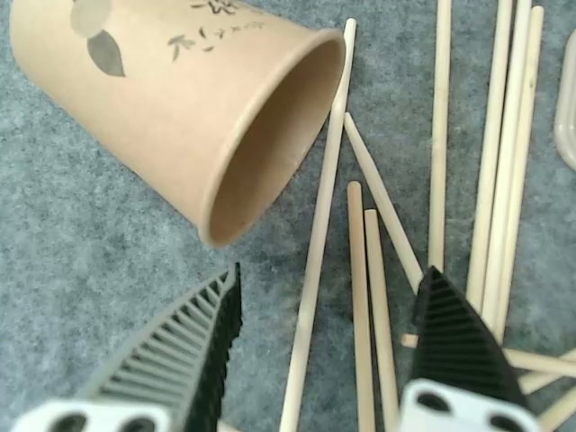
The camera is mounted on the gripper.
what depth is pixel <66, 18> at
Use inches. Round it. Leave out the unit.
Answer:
4
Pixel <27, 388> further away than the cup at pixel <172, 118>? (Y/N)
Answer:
Y
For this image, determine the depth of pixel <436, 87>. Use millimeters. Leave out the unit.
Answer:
161
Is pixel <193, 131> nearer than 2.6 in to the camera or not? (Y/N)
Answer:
N
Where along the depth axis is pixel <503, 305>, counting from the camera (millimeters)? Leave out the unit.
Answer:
146
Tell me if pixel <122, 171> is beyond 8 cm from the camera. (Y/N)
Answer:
Y
